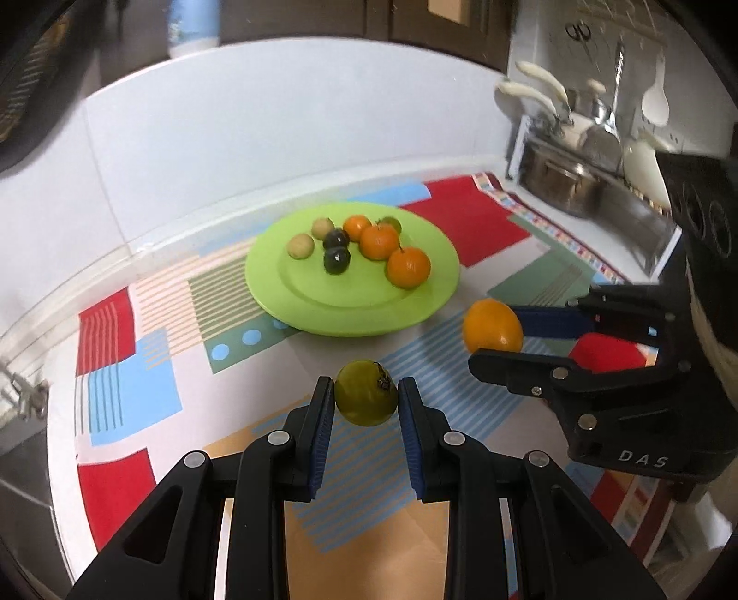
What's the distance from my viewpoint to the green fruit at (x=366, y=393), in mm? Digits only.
111
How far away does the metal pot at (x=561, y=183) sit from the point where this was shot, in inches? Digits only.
16.6
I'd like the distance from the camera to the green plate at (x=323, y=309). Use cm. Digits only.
23.9
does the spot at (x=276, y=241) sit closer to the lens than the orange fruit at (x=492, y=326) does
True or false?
false
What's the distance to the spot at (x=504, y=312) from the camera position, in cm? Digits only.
13.3
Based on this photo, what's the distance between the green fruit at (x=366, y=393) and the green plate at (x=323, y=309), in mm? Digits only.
138
